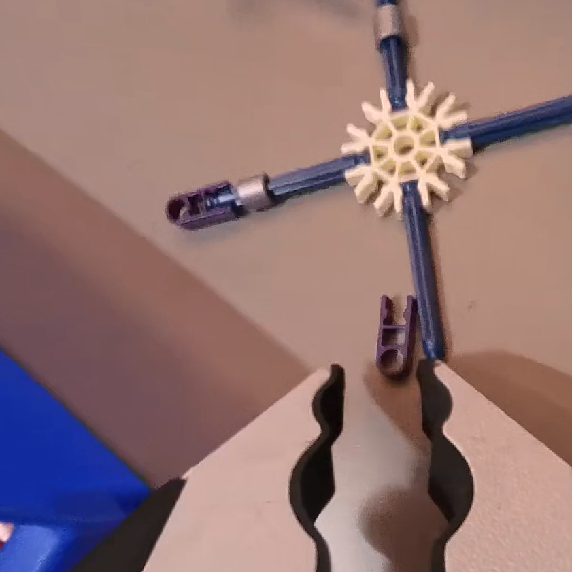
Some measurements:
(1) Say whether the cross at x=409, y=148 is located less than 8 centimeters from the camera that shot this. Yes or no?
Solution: no
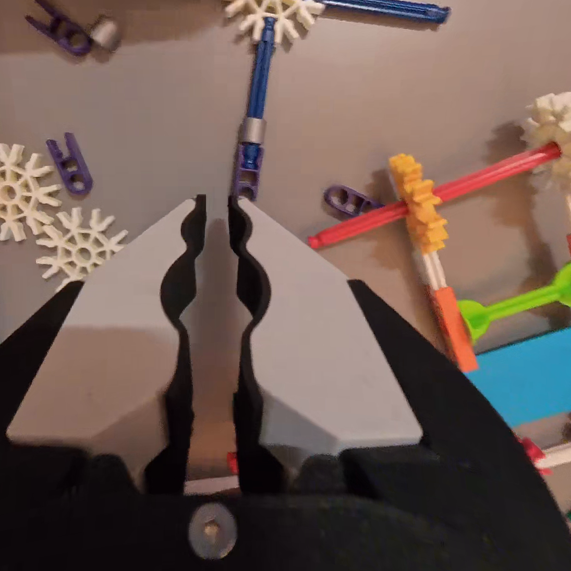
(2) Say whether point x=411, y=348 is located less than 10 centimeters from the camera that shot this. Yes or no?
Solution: yes
